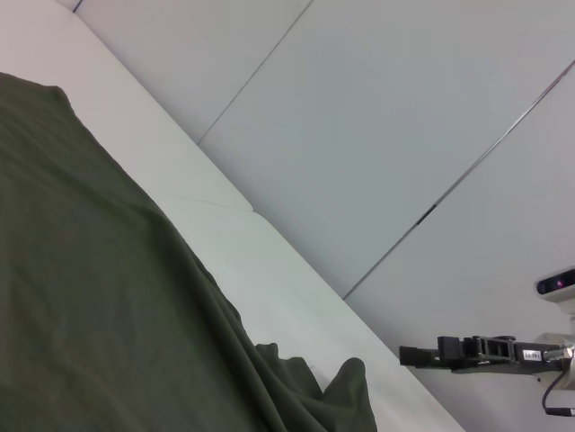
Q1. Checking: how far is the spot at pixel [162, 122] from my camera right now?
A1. around 93.5 cm

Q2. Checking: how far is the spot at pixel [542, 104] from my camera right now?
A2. around 80.3 cm

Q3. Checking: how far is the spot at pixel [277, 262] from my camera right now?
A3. around 76.6 cm

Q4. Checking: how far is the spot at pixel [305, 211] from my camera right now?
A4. around 93.8 cm

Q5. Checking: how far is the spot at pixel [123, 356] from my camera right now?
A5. around 36.1 cm

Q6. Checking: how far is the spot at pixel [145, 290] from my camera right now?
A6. around 44.6 cm

